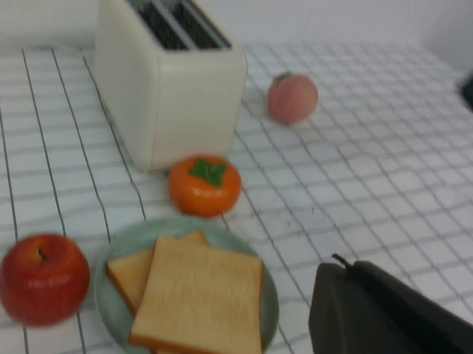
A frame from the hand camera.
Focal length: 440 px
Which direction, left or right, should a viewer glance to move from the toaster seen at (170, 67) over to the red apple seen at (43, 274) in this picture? Left
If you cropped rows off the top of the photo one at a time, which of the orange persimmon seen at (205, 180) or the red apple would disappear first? The orange persimmon
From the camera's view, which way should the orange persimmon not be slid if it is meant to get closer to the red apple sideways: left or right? Right
